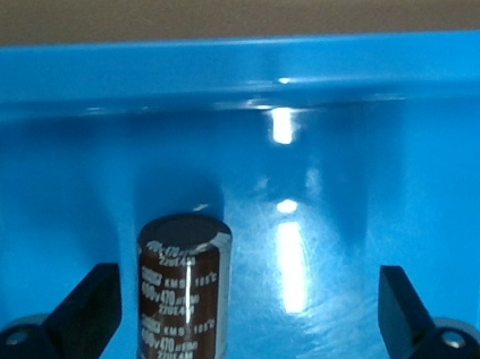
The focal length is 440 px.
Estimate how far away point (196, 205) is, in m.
0.155
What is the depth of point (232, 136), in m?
0.150
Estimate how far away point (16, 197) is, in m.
0.146
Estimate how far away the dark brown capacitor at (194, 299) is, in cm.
13.5
